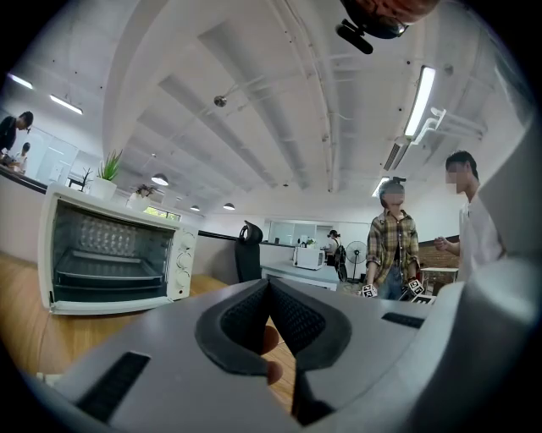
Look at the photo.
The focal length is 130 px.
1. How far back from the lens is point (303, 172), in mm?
It's roughly 4441 millimetres from the lens.
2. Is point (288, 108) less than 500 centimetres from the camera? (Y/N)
Y
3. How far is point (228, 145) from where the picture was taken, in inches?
It's about 131.3 inches away.
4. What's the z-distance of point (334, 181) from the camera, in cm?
That's 411.6 centimetres.
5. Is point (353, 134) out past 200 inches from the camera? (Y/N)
N
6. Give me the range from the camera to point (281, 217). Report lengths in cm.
The depth is 549.3 centimetres.
